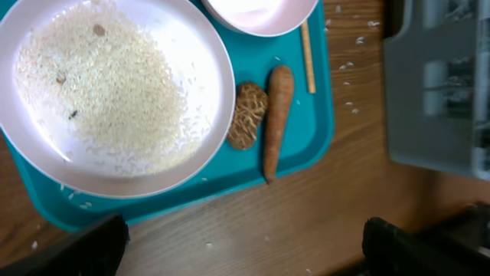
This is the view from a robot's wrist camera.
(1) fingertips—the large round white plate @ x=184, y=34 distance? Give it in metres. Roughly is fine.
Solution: 0.20 m
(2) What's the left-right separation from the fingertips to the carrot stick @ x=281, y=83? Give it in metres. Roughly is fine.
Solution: 0.04 m right
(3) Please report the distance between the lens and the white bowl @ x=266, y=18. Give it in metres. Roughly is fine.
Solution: 0.25 m
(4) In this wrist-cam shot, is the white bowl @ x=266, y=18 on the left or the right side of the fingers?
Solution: right
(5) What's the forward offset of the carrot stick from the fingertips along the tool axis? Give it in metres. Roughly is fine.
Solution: 0.18 m
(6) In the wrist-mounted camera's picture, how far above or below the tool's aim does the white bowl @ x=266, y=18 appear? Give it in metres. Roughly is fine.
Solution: 0.07 m up
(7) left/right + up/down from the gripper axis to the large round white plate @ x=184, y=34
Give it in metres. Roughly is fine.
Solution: 0.06 m left / 0.06 m up
